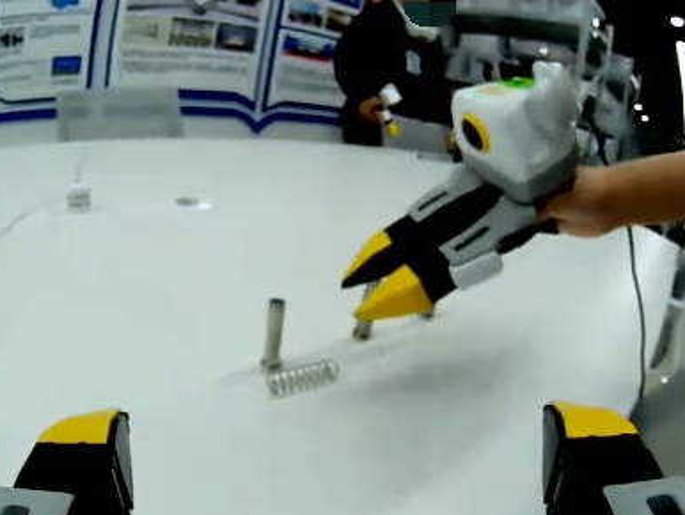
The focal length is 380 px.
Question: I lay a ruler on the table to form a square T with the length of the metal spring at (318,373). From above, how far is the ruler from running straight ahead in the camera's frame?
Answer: About 34 degrees.

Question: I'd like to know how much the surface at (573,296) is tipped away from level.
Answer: About 0 degrees.

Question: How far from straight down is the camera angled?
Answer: About 65 degrees.

